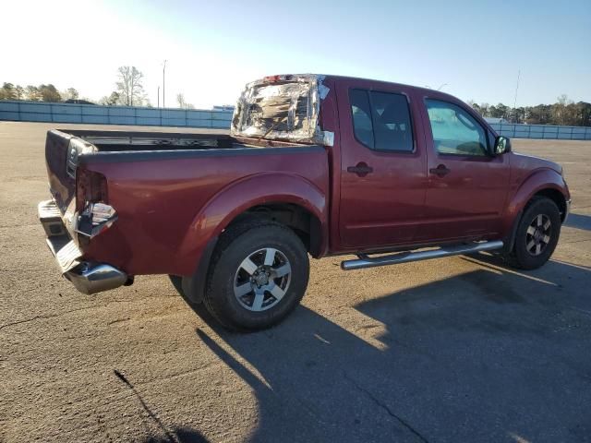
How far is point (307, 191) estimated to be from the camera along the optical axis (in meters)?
3.75

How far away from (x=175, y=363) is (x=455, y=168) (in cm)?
317

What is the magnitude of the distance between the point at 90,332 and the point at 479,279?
4.04 metres

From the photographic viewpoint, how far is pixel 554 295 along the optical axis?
4.86 meters

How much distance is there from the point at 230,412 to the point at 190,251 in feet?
3.76

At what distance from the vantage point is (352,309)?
168 inches

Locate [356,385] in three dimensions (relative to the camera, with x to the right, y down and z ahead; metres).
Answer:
(0.40, 1.07, 3.06)

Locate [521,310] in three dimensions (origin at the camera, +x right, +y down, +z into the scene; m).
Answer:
(2.14, 0.85, 4.45)

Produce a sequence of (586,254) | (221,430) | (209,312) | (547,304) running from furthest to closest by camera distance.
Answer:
(586,254) > (547,304) > (209,312) > (221,430)

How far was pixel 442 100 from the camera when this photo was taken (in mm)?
4695

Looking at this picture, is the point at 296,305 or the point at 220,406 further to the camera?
the point at 296,305

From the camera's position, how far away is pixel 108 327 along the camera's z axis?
3.69m

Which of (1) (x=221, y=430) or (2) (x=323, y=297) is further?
(2) (x=323, y=297)

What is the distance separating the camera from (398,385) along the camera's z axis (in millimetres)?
3092

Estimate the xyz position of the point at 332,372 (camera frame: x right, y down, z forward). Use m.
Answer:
(0.26, 1.03, 3.21)

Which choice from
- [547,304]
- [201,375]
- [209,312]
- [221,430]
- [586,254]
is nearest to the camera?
[221,430]

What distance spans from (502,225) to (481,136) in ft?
3.46

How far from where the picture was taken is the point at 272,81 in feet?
15.4

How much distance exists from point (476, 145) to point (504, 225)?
1.02 metres

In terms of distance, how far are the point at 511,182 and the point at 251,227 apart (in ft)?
10.3

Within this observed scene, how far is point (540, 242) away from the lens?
5.64 metres

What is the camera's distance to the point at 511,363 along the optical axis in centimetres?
346

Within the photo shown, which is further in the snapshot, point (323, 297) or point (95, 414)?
point (323, 297)
